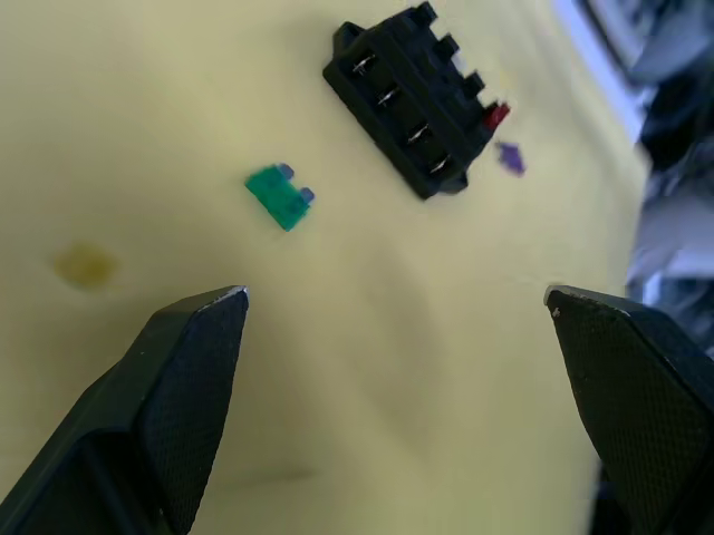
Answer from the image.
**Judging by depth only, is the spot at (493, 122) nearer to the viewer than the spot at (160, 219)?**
no

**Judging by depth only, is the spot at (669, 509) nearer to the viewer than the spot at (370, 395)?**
yes

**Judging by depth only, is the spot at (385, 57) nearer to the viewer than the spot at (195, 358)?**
no

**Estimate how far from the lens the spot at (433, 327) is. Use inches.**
6.2 in

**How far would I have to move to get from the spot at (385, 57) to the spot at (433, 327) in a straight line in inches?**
4.0 in

